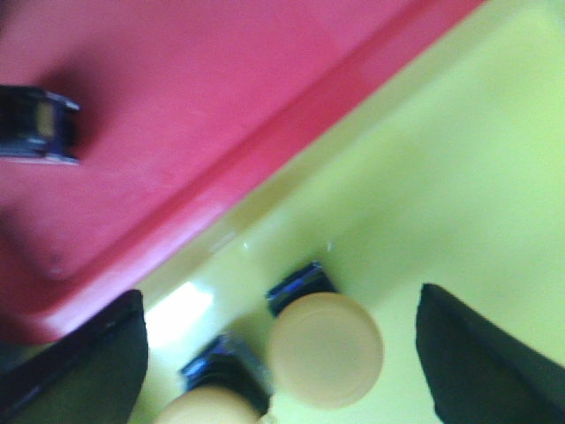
farther item, point (156, 261) vs point (120, 43): point (120, 43)
estimated depth of point (165, 266): 19 cm
point (156, 261) ↔ point (214, 173) distance: 5 cm
range point (120, 43) to point (319, 296): 16 cm
range to point (319, 296): 15 cm
